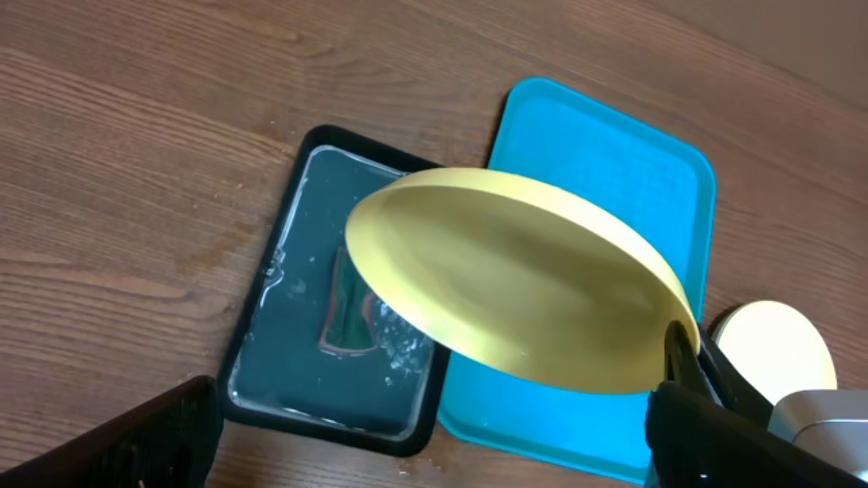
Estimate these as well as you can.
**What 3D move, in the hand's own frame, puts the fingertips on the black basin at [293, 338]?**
Left: 12.8 centimetres / down: 17.8 centimetres / forward: 24.8 centimetres

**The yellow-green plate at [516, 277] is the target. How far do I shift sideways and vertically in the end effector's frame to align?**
Right: 4.6 centimetres / down: 5.2 centimetres

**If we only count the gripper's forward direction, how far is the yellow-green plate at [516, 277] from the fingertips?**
14.3 centimetres

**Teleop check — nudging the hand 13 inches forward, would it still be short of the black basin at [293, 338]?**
Nope

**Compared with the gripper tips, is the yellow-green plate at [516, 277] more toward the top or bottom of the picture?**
Top

